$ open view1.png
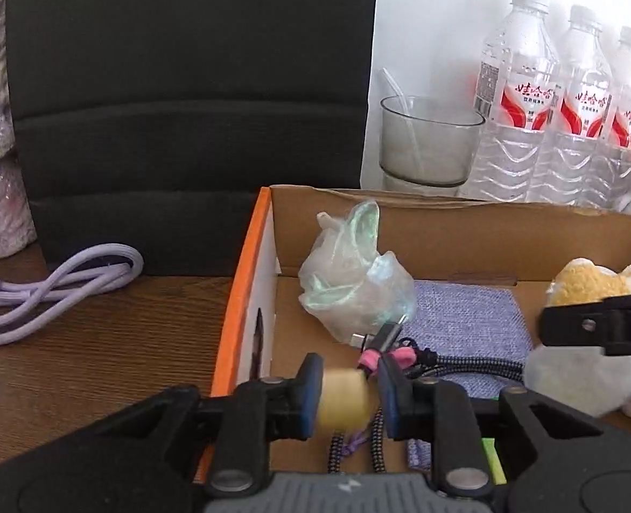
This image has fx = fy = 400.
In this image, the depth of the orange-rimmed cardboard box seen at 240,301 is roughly 16 centimetres.
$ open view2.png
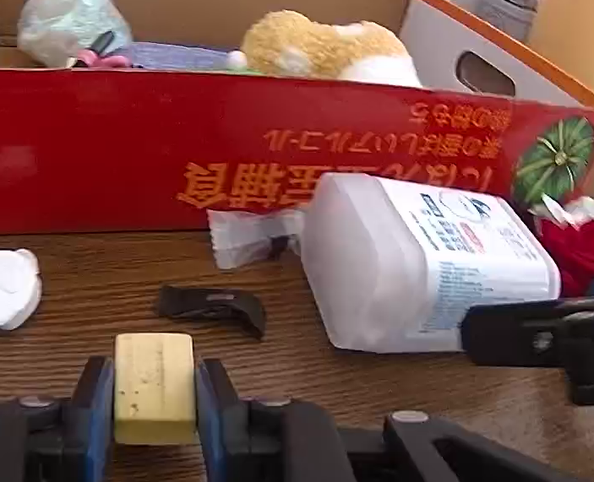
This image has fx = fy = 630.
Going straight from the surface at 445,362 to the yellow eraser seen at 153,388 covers 13 centimetres.
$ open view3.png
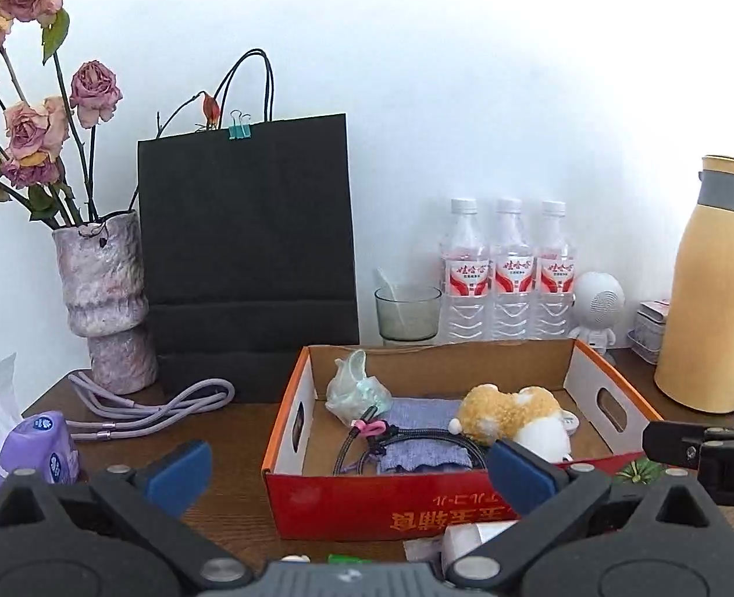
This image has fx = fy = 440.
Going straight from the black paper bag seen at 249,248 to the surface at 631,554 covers 46 centimetres.
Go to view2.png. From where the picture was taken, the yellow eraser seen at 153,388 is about 14 centimetres away.
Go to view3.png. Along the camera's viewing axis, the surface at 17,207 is 54 centimetres out.
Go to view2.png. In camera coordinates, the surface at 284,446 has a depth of 9 centimetres.
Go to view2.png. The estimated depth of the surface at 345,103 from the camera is 24 centimetres.
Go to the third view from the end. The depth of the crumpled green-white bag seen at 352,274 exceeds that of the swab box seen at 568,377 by 6 centimetres.
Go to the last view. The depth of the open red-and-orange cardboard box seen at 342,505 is 28 centimetres.
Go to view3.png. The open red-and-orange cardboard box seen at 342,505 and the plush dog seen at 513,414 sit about 18 centimetres from each other.
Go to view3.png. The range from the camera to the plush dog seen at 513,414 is 37 centimetres.
